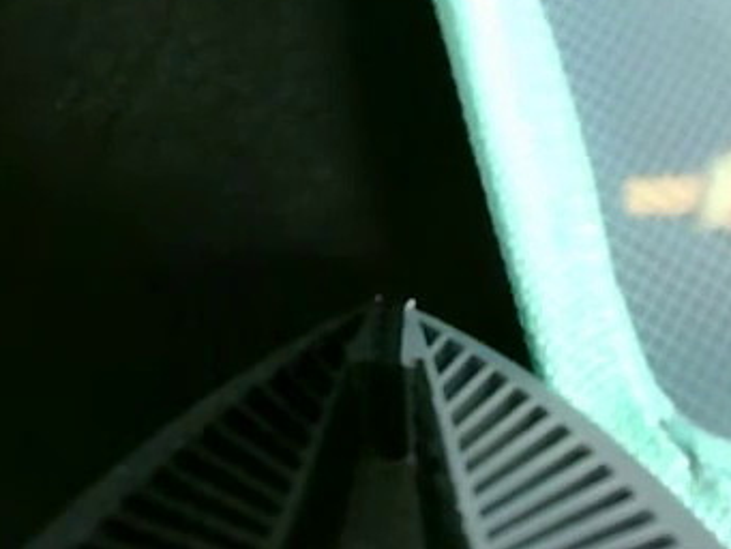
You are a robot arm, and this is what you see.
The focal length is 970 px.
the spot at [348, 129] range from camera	135mm
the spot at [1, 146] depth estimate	139mm
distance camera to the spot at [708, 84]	131mm
